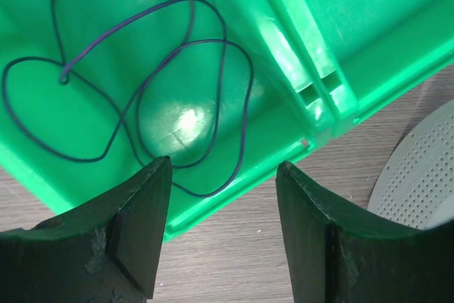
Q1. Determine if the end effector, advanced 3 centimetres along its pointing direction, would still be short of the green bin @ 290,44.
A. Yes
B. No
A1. B

